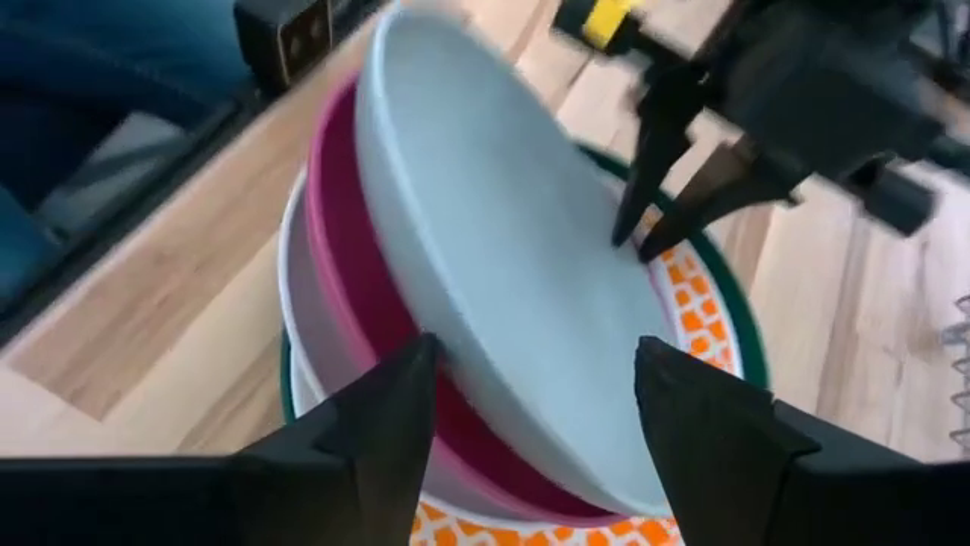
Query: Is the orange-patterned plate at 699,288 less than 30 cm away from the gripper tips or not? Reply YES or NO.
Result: YES.
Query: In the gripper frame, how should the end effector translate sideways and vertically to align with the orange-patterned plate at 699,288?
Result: Right 10.7 cm, down 4.9 cm.
